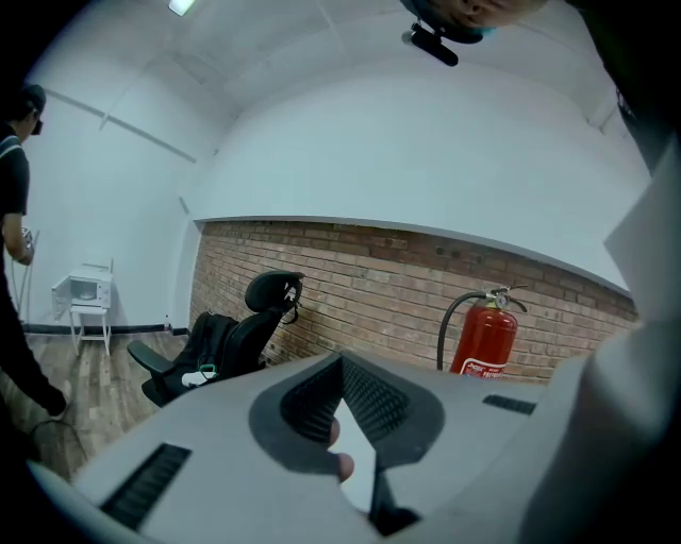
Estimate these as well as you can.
Between the spot at <401, 258> and the spot at <320, 262>, what's the distance (cm)?
43.6 cm
Between the spot at <397, 139> and the spot at <279, 220>, what's the distance (cm)?
82.5 cm
Between the spot at <277, 356> and the spot at <350, 250>, what's the distance (cm)?
81.9 cm
What is the depth separation between the spot at <397, 139> and the spot at <277, 356>, the farther of the two (cm)?
28.7 cm
